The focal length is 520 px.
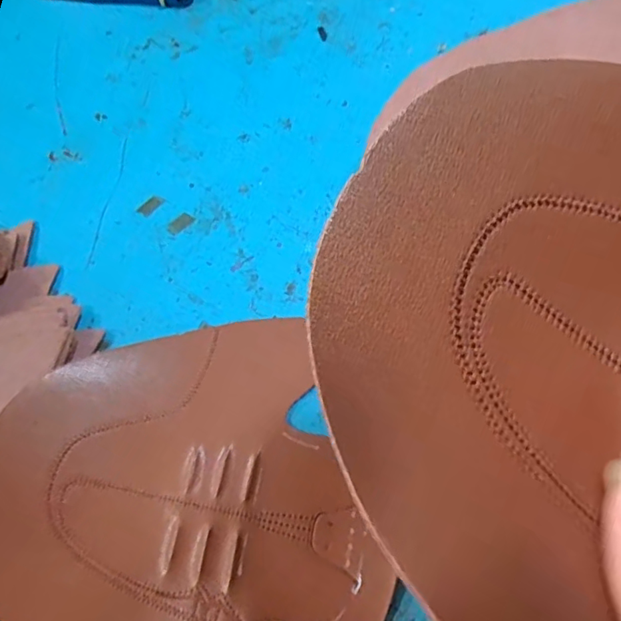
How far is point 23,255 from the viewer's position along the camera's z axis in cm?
27.6

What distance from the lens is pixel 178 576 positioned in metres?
0.22

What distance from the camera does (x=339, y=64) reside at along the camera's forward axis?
1.057 feet

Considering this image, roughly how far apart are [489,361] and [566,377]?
0.02 m

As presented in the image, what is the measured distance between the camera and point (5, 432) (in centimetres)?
22.4

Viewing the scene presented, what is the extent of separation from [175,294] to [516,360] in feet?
0.64

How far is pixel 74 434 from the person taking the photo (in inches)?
9.16

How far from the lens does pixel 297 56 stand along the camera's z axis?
32.8cm

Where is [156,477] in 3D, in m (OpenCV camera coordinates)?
(-0.068, 0.074, 0.234)

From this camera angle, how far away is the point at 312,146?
0.987 ft

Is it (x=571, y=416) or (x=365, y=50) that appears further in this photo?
(x=365, y=50)

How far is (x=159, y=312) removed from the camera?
26.6 cm

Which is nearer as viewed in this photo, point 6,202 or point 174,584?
point 174,584

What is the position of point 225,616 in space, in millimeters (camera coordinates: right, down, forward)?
(-34, 122, 212)

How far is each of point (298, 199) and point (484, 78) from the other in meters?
0.18

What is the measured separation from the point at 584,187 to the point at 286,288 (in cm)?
17.0

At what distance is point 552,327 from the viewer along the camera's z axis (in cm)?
11.7

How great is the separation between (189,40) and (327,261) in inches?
11.49

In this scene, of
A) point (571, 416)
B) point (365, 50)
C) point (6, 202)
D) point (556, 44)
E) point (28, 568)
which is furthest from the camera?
point (365, 50)

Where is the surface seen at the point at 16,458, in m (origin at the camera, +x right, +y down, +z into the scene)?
(-0.123, 0.062, 0.224)

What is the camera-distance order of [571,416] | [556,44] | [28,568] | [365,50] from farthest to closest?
[365,50]
[556,44]
[28,568]
[571,416]

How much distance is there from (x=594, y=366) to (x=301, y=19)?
30.7 centimetres

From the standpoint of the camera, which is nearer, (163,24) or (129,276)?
(129,276)
